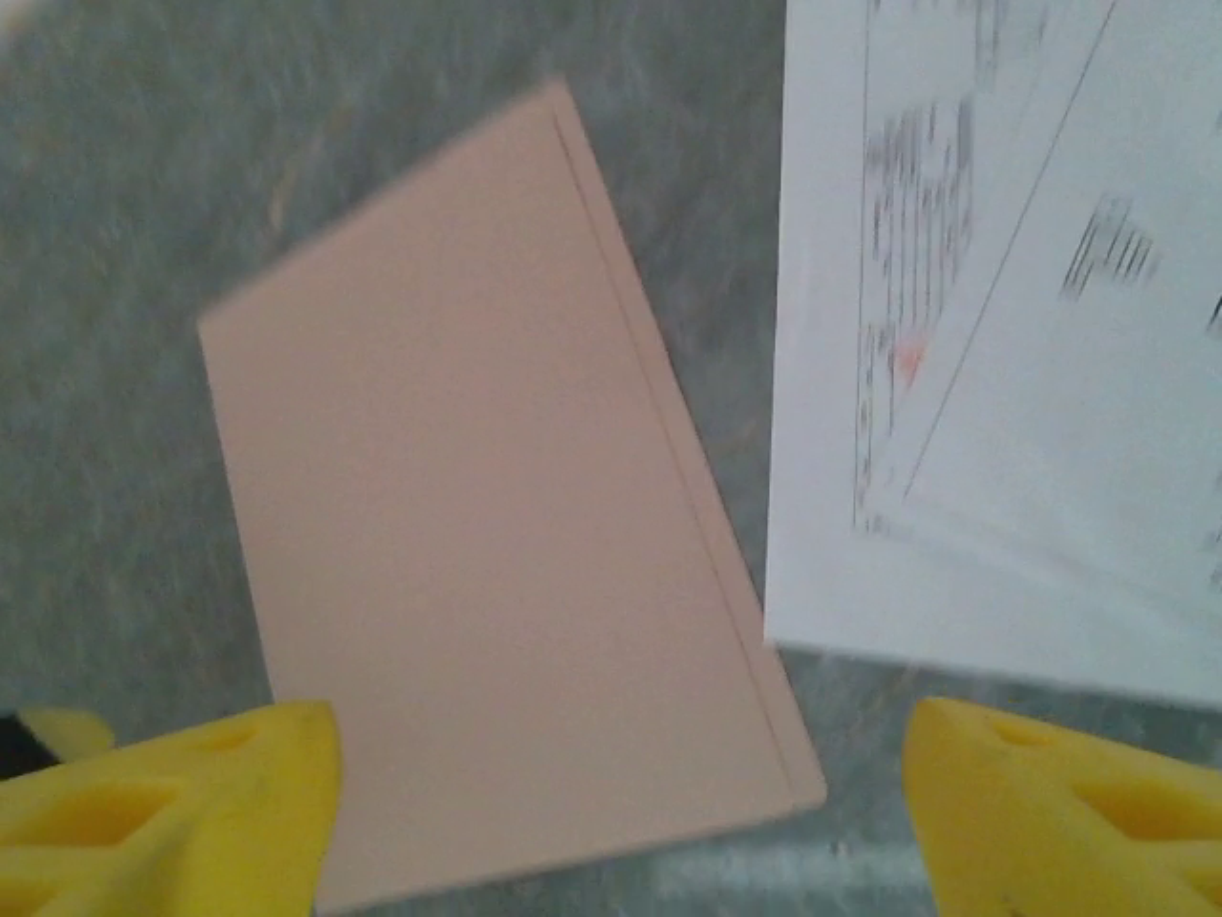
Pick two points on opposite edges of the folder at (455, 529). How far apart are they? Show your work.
True span ≈ 32.0 cm
Opposite edges: (342, 223), (578, 861)
Apparent span = sqrt((578 - 342)^2 + (861 - 223)^2) = 680 px
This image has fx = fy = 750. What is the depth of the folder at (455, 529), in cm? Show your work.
Depth = focal length * true span / apparent span = 750 * 32.0 / 680 = 35.3 cm
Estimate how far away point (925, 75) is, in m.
0.25
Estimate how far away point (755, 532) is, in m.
0.27
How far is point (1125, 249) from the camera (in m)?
0.22
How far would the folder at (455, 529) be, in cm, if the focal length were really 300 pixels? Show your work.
Depth = focal length * true span / apparent span = 300 * 32.0 / 680 = 14.1 cm
